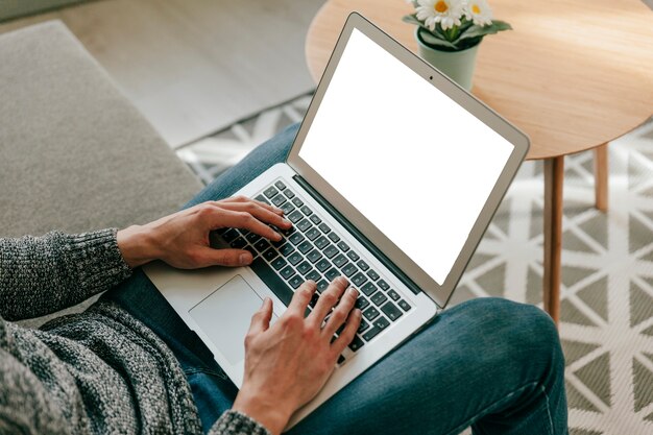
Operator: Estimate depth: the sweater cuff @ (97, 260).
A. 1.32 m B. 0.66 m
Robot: A. 1.32 m
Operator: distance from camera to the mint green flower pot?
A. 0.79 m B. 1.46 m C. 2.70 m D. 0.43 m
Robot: B. 1.46 m
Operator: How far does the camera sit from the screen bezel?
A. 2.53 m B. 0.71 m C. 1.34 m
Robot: C. 1.34 m
